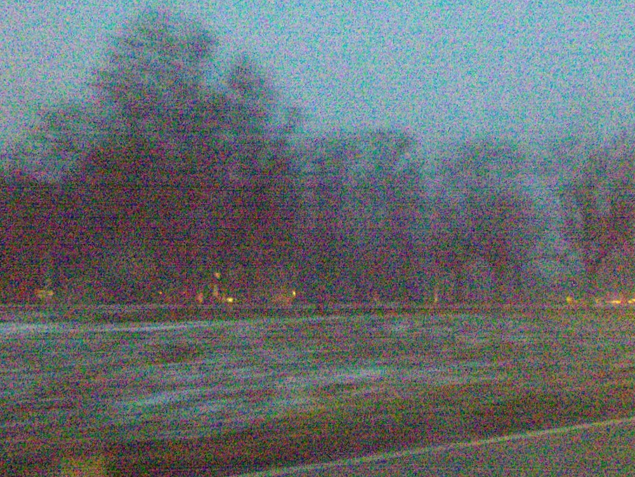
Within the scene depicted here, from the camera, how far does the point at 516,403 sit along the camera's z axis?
707 centimetres

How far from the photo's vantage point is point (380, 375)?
27.6 feet

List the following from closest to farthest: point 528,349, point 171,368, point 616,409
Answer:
point 616,409 → point 171,368 → point 528,349

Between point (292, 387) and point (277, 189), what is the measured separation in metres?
17.3

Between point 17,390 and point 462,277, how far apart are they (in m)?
42.4

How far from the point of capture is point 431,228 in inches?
1259

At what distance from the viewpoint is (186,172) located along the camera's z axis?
72.3ft

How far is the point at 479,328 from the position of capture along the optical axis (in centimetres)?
1504

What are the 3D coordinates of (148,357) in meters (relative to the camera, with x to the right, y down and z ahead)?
(-2.75, 1.88, 10.37)

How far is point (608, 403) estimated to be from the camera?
23.7 feet

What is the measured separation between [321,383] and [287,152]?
2021cm

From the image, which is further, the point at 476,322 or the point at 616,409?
the point at 476,322

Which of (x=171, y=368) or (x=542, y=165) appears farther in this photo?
(x=542, y=165)

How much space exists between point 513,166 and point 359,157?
8.03m

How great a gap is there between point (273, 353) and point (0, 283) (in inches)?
2632

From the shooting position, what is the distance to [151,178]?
1362 centimetres

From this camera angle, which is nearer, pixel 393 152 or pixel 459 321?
pixel 459 321

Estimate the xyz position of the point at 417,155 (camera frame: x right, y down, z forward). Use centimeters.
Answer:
(537, -422, 3332)

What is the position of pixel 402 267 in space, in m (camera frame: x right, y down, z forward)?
(4.52, 1.48, 32.77)

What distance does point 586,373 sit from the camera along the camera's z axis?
8.86 meters

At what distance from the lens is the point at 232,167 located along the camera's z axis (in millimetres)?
22401

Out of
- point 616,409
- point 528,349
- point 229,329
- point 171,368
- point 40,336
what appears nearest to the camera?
point 616,409

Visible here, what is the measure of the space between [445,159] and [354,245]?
1754cm
